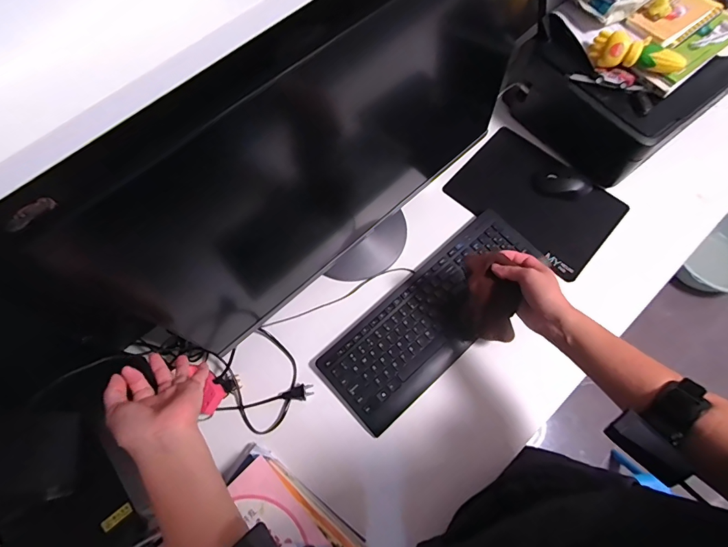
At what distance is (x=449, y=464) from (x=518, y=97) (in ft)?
2.254

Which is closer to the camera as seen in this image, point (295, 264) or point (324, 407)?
point (324, 407)

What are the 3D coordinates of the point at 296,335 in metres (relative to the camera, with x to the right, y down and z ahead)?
(-0.115, 0.104, 0.660)

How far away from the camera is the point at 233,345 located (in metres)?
0.608

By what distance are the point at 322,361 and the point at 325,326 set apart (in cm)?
6.7

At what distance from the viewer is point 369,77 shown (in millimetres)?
757

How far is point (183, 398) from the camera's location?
37.6cm

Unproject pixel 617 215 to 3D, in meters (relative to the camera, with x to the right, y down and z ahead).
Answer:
(0.476, -0.109, 0.730)

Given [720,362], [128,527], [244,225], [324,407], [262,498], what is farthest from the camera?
[720,362]

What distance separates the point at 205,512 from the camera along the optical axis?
31.9 cm

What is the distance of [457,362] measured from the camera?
25.36 inches

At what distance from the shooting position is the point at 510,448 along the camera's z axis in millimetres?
601

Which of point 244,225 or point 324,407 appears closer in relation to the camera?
point 324,407

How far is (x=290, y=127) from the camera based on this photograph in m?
0.672

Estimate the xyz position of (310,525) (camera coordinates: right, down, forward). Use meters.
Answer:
(-0.070, 0.328, 0.506)

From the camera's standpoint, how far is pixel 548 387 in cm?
61.5

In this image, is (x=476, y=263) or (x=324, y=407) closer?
(x=476, y=263)

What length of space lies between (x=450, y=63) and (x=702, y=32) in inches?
16.35

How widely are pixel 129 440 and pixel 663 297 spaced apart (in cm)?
164.5

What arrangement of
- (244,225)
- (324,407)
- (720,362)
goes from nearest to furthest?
(324,407)
(244,225)
(720,362)

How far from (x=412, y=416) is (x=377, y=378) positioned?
0.267 ft

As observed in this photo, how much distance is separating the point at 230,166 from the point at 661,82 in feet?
2.359

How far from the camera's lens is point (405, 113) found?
79.5 centimetres
